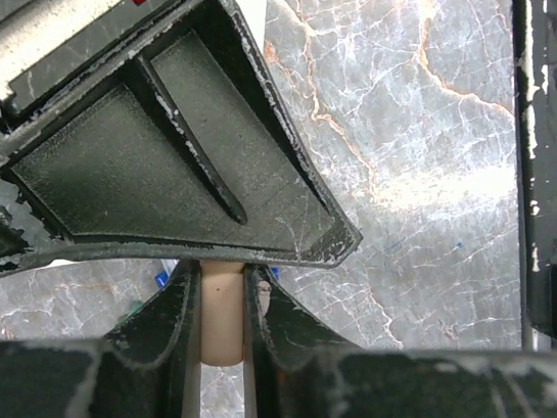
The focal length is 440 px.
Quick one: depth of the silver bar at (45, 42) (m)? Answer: 0.069
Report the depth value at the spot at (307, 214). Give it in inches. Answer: 5.1
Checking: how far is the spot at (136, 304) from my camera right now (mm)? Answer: 296
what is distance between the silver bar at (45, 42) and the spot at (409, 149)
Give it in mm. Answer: 232
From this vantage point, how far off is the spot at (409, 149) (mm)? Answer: 271
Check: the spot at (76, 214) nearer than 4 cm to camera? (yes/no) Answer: no
